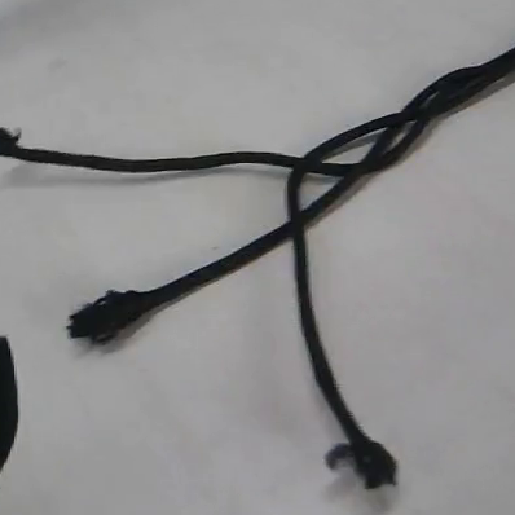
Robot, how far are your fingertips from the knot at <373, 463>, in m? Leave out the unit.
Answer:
0.133
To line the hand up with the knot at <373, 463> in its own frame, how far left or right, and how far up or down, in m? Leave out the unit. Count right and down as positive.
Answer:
0.041, 0.089
